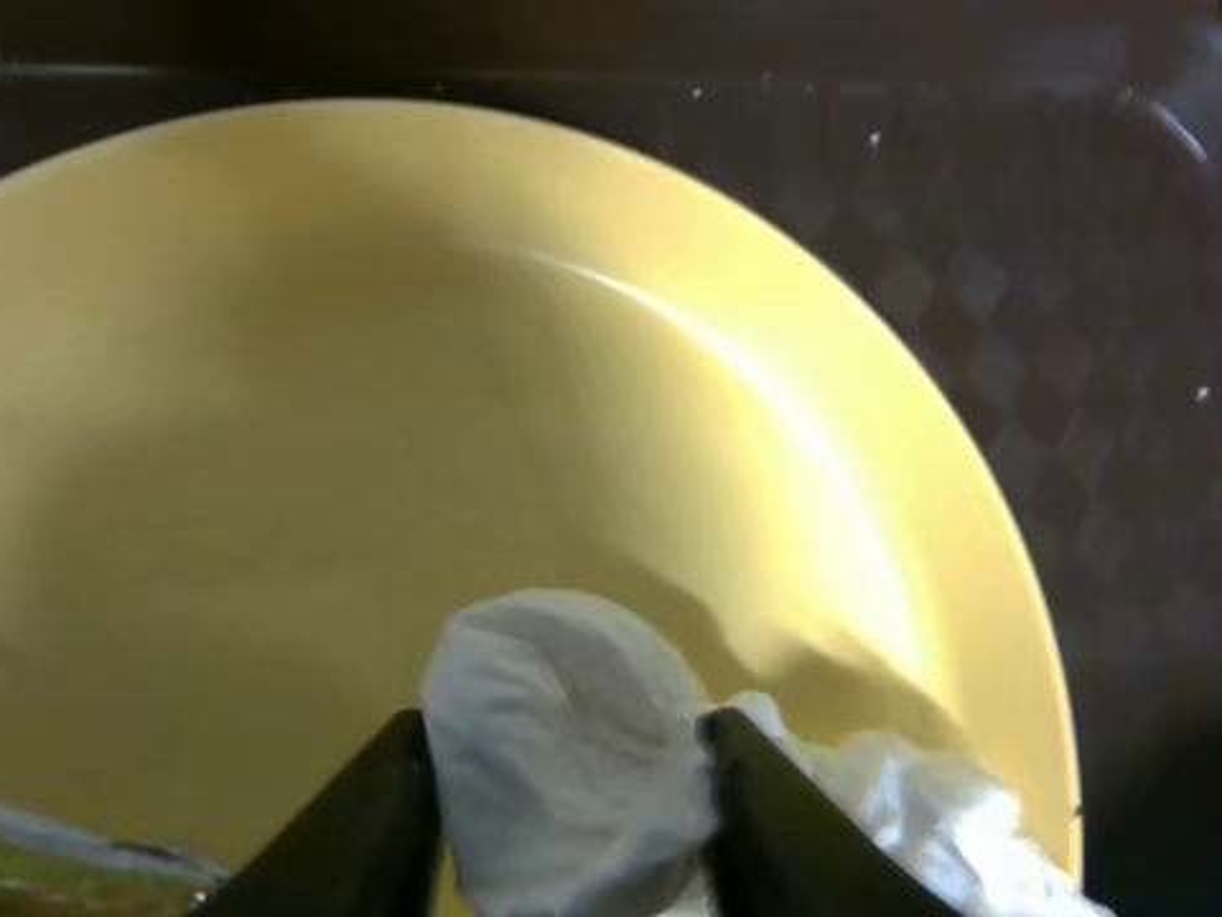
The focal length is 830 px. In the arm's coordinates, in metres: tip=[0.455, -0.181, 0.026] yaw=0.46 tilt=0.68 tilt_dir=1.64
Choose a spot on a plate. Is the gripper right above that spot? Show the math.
Plate: at (332, 368)
Going straight down, the gripper lands at: (553, 753)
Gap right in the picture ≈ -0.026 m
Gap up in the picture ≈ 0.051 m
Picture right, in the arm's axes = (cos(yaw), sin(yaw)) = (cos(0.46), sin(0.46)) = (0.896, 0.444)
Picture up, in the arm's axes = (-sin(yaw), cos(yaw)) = (-0.444, 0.896)
Move = gap right · picture right + gap up · picture up = -0.026 · (0.896, 0.444) + 0.051 · (-0.444, 0.896) = (-0.046, 0.034) m
New position = tip + move = (0.455, -0.181) + (-0.046, 0.034) = (0.409, -0.147) m
Length of the move = √((-0.046)² + 0.034²) = 0.057 m
Lined up (within 0.02 m)? 0.057 ≥ 0.02, so no
